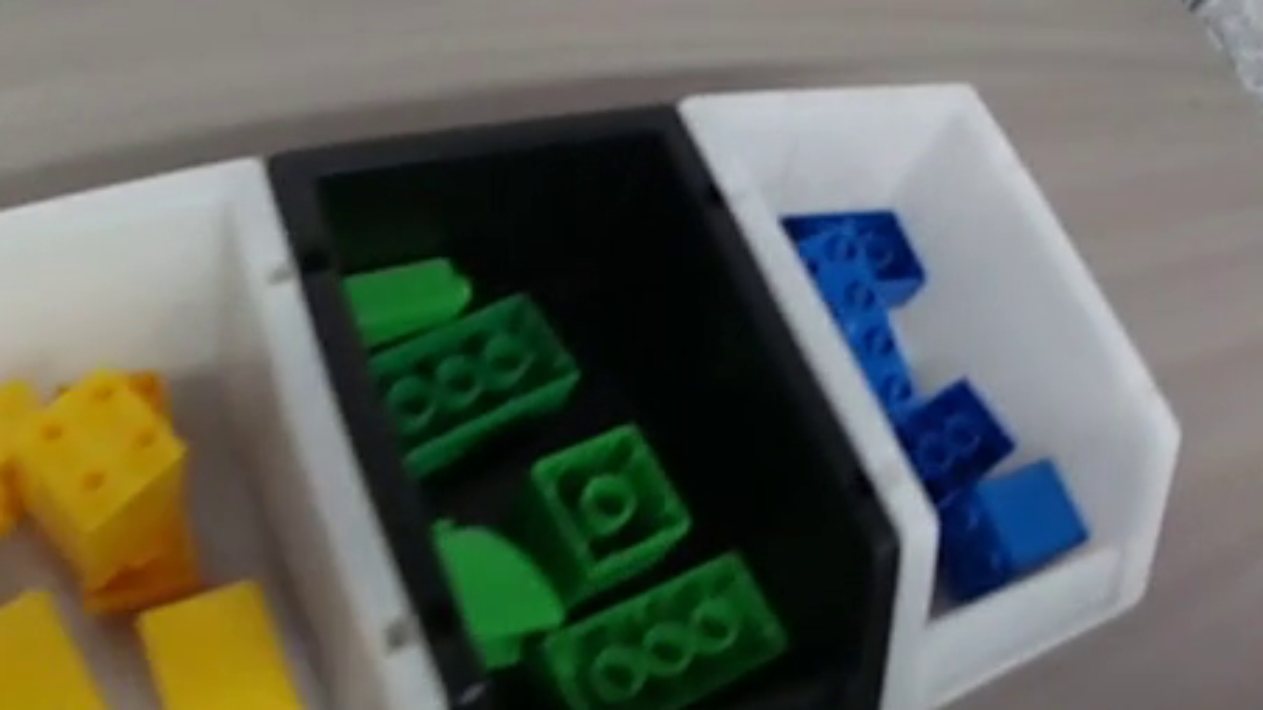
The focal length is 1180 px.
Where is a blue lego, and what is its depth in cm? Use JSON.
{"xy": [1018, 521], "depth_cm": 36.4}
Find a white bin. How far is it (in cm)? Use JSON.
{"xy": [1010, 317], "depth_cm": 38.6}
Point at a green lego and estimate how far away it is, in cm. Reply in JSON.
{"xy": [669, 647], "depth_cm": 31.5}
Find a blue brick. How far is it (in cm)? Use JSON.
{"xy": [892, 286], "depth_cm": 40.1}
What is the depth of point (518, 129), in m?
0.30
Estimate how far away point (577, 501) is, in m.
0.30
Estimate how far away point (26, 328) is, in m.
0.26
